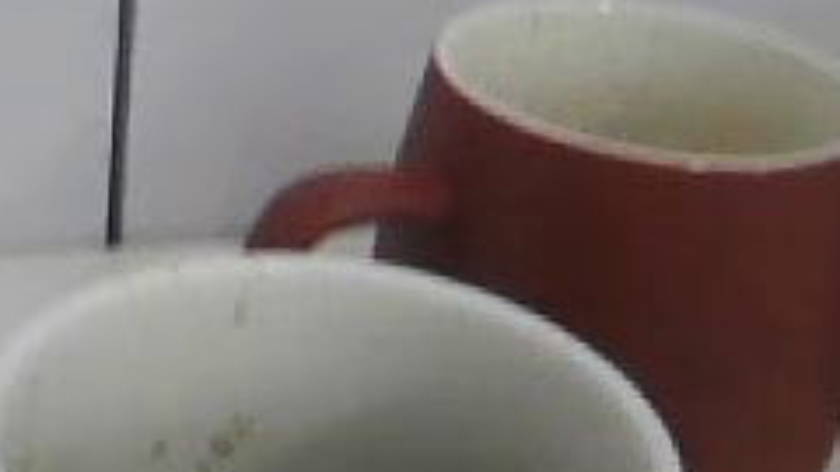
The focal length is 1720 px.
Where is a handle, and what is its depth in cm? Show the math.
Location: (330, 201)
Opposite edges: (255, 220), (444, 183)
Apparent size = √((444 − 255)² + (220 − 183)²) = 193 px
Physical size ≈ 3.3 cm
Distance = focal length × physical size ÷ apparent size = 1720 × 3.3 ÷ 193 = 29.4 cm
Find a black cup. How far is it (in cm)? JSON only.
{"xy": [344, 410], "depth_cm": 23.4}
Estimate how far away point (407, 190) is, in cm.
29.6
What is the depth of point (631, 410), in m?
0.200
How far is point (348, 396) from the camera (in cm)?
23.3
